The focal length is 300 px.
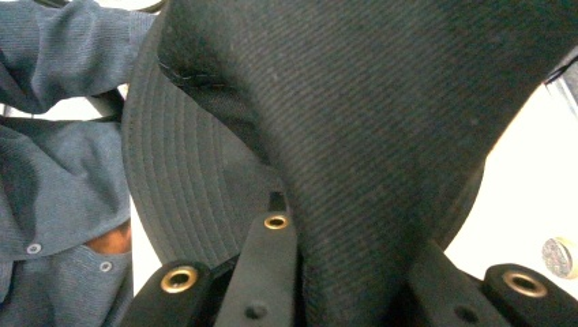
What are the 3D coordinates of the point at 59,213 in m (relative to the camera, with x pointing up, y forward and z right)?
(-0.062, 0.364, -0.284)

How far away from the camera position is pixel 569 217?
0.379 meters

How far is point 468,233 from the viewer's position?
1.228 ft

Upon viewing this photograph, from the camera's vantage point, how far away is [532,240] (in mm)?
371

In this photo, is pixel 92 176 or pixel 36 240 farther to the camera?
pixel 92 176

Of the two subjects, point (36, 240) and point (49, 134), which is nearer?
point (36, 240)

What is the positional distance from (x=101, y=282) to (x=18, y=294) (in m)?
0.078

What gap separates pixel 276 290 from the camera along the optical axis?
2.27 inches

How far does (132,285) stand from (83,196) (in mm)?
131

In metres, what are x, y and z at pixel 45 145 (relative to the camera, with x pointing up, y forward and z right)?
(0.026, 0.426, -0.352)

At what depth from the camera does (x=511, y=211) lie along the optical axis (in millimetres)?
382

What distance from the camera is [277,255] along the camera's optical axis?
68mm

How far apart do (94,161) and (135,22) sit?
203mm

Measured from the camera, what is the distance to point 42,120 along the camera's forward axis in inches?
18.97

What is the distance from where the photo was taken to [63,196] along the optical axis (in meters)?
0.371

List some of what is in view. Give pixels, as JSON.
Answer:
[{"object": "hat", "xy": [382, 123]}]

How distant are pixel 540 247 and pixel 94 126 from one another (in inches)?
25.83

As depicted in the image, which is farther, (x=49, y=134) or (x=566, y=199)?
(x=49, y=134)
